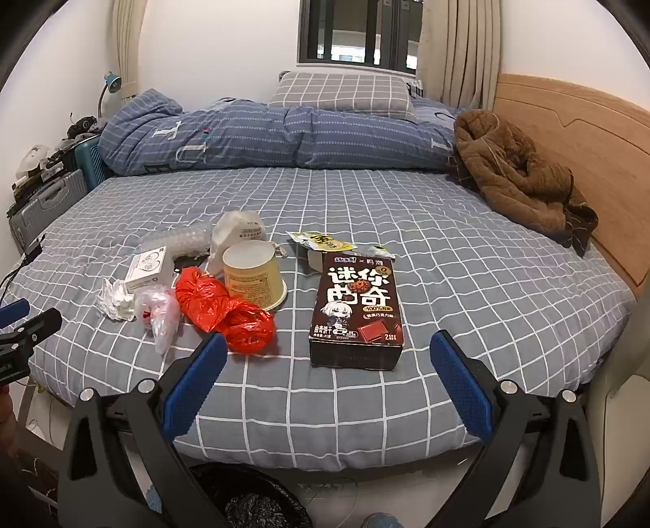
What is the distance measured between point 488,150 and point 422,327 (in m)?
0.704

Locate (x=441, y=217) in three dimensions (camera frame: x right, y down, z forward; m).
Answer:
(0.265, -0.114, 0.555)

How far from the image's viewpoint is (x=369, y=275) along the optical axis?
300 millimetres

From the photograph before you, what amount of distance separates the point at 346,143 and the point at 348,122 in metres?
0.086

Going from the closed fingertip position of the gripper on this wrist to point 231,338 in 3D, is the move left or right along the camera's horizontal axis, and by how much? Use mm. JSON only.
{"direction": "left", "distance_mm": 102}

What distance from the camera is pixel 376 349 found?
0.222 meters

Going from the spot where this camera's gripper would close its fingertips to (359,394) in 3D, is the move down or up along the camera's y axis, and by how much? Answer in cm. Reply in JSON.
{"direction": "down", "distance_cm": 9.3}

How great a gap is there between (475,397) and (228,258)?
0.278 m

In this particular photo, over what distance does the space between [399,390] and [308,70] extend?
4.580ft

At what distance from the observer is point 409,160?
86.8 cm

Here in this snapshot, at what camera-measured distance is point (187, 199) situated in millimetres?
609

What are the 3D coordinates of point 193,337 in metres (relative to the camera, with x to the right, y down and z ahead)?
(-0.160, 0.085, 0.253)

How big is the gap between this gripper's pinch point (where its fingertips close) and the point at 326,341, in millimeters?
99

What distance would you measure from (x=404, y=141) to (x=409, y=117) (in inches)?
5.16

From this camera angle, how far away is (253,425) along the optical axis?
0.198m

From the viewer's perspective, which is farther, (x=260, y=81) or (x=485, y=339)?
(x=260, y=81)

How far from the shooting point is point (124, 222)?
48.8cm

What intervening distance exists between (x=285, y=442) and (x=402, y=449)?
0.392 feet

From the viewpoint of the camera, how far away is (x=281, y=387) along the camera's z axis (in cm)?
22.4

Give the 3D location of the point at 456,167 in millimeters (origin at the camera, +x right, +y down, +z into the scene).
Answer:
(474, -366, 811)

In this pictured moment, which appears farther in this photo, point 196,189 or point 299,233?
point 196,189

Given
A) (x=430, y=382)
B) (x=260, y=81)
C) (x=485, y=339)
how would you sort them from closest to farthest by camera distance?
(x=430, y=382) < (x=485, y=339) < (x=260, y=81)

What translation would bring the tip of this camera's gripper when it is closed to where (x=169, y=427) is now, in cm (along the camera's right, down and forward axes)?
(-4.9, 1.2, -7.8)

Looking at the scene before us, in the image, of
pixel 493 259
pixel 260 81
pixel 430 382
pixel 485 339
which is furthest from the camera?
pixel 260 81

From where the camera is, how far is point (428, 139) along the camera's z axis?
32.78 inches

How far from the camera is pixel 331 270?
0.305 meters

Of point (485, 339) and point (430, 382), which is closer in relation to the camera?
point (430, 382)
